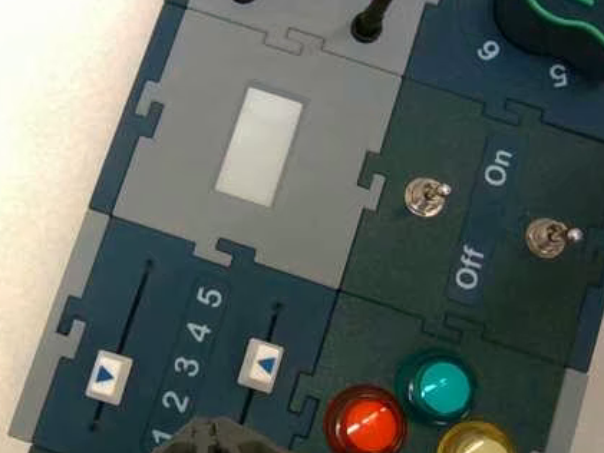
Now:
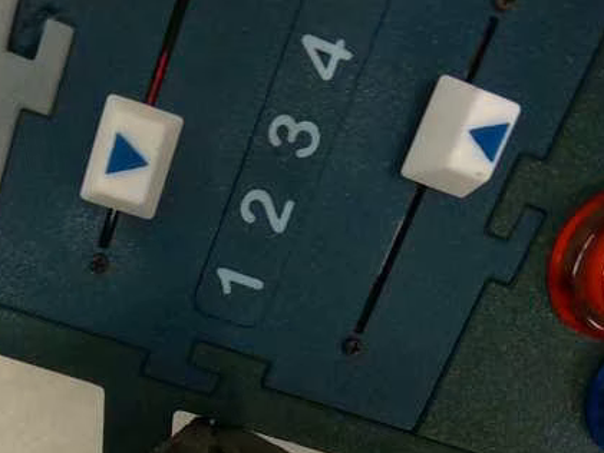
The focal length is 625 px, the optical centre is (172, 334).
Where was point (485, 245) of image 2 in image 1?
[288, 417]
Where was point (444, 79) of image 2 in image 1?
[251, 340]
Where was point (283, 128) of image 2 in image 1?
[181, 363]
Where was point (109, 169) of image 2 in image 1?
[97, 381]
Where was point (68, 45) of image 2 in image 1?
[83, 329]
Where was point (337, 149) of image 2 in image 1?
[208, 372]
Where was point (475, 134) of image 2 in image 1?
[261, 362]
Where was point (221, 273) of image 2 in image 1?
[154, 432]
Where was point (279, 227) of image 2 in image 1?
[181, 409]
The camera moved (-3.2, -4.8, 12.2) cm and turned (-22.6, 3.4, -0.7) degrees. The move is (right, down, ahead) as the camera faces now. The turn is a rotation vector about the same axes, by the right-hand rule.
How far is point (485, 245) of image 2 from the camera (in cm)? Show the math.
Match in image 1: (288, 417)
Lens distortion: small
Without the rotation = (288, 417) rotated by (22.6, -3.4, 0.7) degrees = (253, 168)
Shift in x = 253 - 485 = -232 px
Pixels from centre = 253 - 172 = 81 px
Depth = (focal length * move right - pixels from centre * move ahead) / shift = (625 * (-3.2) - 81 * 12.2) / (-232) = (-2000 - 988.2) / (-232) = -2988.2 / (-232) = 12.9 cm
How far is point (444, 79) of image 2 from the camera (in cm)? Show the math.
Match in image 1: (251, 340)
Lens distortion: small
Without the rotation = (251, 340) rotated by (22.6, -3.4, 0.7) degrees = (219, 82)
Shift in x = 219 - 444 = -225 px
Pixels from centre = 219 - 172 = 47 px
Depth = (focal length * move right - pixels from centre * move ahead) / shift = (625 * (-3.2) - 47 * 12.2) / (-225) = (-2000 - 573.4) / (-225) = -2573.4 / (-225) = 11.4 cm
